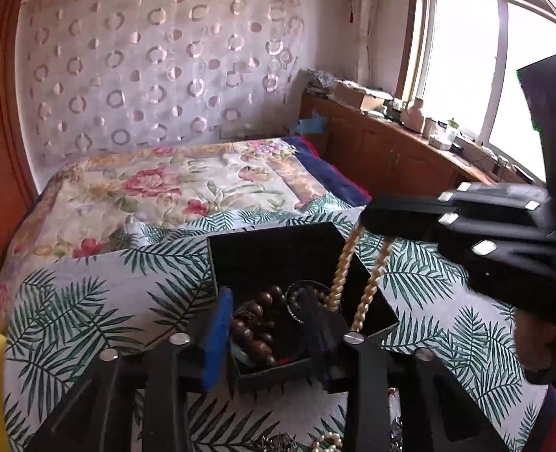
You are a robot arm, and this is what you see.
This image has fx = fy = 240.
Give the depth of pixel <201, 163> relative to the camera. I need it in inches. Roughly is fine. 43 inches
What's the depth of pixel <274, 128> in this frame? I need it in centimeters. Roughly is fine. 206 centimeters
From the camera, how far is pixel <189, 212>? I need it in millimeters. 765 millimeters
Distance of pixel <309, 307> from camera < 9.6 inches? Yes
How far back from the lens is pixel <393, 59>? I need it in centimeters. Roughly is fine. 145 centimeters
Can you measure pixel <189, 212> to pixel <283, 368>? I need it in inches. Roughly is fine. 28 inches
